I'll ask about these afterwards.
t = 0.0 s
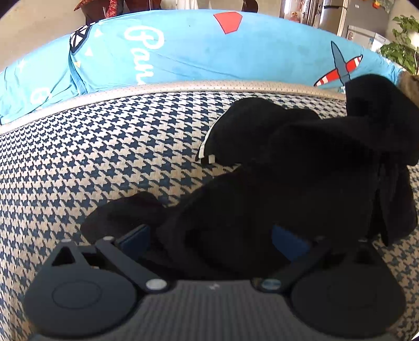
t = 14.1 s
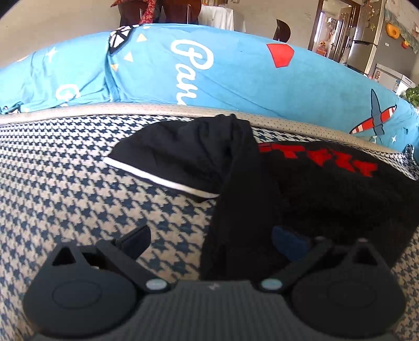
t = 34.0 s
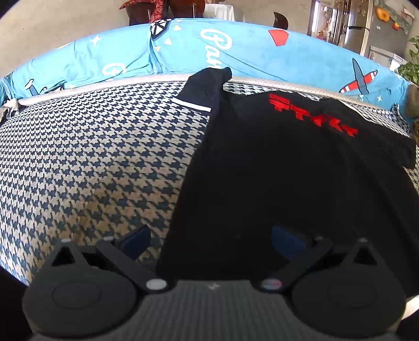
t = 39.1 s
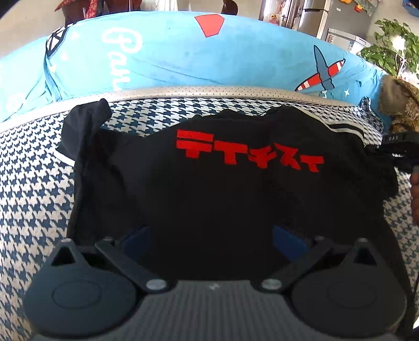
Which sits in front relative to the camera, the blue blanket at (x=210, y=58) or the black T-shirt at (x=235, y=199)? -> The black T-shirt.
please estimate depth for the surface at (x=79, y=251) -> Roughly 74 mm.
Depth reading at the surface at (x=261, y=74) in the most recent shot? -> Roughly 369 mm.
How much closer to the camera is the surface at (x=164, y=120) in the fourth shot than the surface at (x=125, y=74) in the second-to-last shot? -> 171 mm.
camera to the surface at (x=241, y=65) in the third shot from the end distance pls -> Roughly 318 mm.
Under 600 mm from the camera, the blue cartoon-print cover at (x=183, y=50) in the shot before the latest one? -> Yes.
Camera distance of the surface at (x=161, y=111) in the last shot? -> Roughly 292 mm.
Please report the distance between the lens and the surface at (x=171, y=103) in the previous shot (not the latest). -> Roughly 358 mm.
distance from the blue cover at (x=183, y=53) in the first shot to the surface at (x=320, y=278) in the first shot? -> Roughly 405 mm.
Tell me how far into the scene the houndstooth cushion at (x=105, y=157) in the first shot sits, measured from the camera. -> Roughly 232 mm.
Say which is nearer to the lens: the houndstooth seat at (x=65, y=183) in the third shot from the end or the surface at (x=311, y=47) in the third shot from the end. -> The houndstooth seat at (x=65, y=183) in the third shot from the end.
